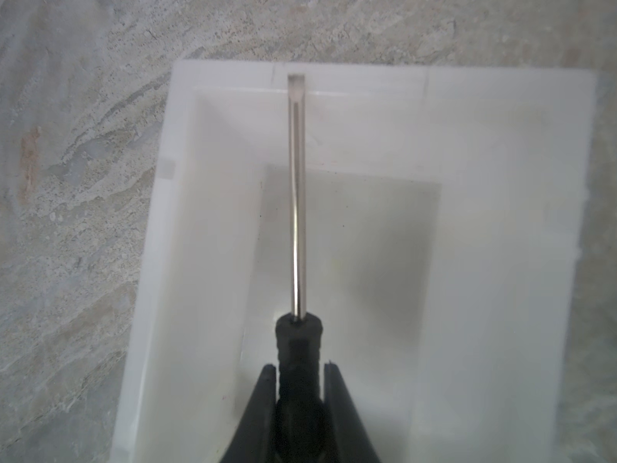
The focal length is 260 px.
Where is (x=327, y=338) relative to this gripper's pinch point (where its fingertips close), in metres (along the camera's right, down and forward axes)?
(0.013, 0.008, 0.055)

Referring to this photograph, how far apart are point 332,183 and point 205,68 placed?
0.279 ft

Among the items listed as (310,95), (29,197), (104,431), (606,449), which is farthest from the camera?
(29,197)

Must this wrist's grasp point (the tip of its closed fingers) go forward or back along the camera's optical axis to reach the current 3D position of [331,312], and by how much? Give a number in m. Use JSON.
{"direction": "forward", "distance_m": 0.055}

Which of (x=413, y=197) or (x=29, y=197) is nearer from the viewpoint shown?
(x=413, y=197)

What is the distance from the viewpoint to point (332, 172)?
152 millimetres

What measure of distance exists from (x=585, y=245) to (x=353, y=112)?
0.455 feet

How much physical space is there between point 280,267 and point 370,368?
0.07 metres

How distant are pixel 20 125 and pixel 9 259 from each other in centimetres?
9.8

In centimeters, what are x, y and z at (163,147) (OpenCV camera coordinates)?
(-5.0, -2.7, 8.8)

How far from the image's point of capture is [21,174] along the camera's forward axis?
0.651ft

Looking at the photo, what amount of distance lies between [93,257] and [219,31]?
171mm

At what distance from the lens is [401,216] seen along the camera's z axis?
0.475 ft

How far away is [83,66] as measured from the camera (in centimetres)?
19.1

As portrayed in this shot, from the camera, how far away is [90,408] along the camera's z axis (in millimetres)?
178

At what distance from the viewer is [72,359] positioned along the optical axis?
182 millimetres

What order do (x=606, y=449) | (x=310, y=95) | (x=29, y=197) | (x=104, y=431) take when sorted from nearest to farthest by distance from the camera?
(x=310, y=95) < (x=606, y=449) < (x=104, y=431) < (x=29, y=197)

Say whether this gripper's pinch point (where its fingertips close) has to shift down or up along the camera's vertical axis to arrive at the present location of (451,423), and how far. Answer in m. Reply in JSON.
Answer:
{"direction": "down", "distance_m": 0.045}

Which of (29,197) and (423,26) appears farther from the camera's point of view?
(29,197)

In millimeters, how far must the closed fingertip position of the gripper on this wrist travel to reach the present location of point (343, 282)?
63

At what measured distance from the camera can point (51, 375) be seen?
0.18m

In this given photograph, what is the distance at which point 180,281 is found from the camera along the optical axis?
0.10 m

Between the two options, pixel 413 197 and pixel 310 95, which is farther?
pixel 413 197

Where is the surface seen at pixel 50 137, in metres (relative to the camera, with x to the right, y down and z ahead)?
(-0.196, -0.067, 0.195)

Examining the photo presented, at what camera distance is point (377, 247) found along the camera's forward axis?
0.481 ft

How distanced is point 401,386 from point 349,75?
0.469 ft

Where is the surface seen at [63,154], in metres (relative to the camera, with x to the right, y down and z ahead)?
(-0.183, -0.054, 0.192)
